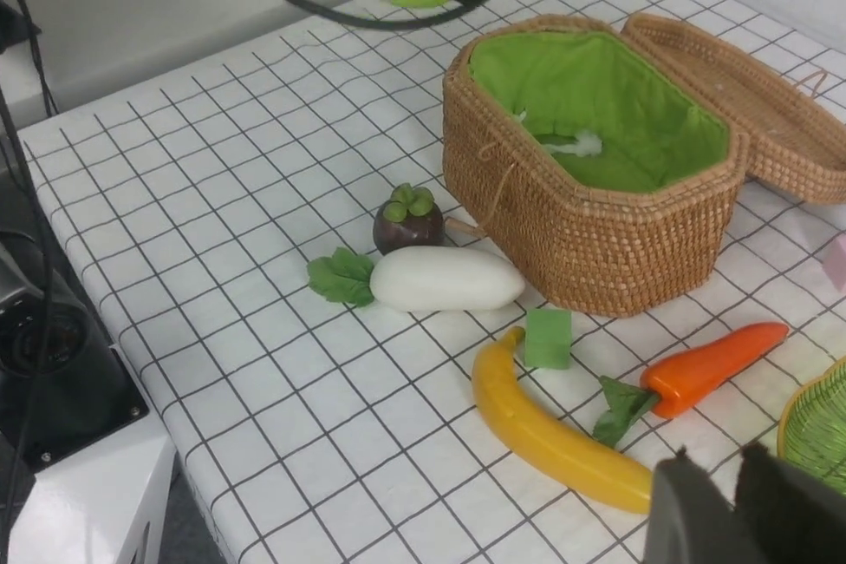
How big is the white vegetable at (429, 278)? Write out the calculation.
Physical size ~ 12.7 cm
Edge pixels: (370, 278), (523, 278)
Size in pixels = 523 - 370 = 153 px
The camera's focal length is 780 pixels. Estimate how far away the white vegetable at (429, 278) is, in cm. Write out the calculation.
Depth = focal length * physical size / size in pixels = 780 * 12.7 / 153 = 64.7 cm
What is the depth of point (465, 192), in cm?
73.4
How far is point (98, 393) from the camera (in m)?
0.593
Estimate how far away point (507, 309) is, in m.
0.669
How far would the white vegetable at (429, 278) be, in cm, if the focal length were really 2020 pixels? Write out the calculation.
Depth = focal length * physical size / size in pixels = 2020 * 12.7 / 153 = 167.7 cm
